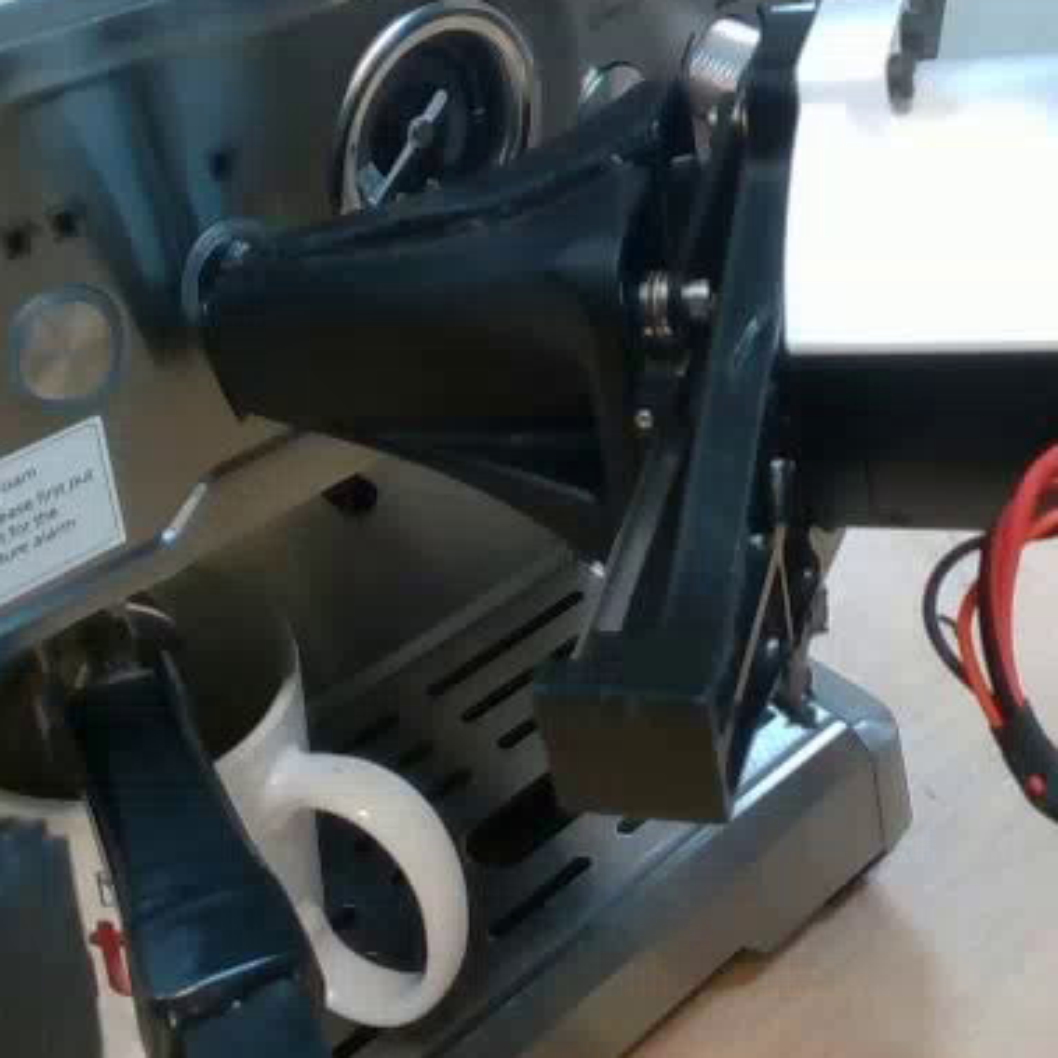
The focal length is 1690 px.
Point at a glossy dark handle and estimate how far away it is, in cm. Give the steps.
Location: (199, 925)
Endpoints: (129, 955), (288, 902)
Span in the image = √((288 - 129)² + (955 - 902)²) = 168 px
Real span ≈ 2.4 cm
Depth = focal length · real span / span in the image = 1690 · 2.4 / 168 = 24.1 cm
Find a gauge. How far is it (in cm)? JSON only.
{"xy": [436, 101], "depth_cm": 27.8}
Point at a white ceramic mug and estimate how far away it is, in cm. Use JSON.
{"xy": [277, 735], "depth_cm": 36.1}
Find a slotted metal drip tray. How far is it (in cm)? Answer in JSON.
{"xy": [827, 799], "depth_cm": 48.1}
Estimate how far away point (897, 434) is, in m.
0.211
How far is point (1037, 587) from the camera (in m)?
0.631
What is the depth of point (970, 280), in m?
0.201
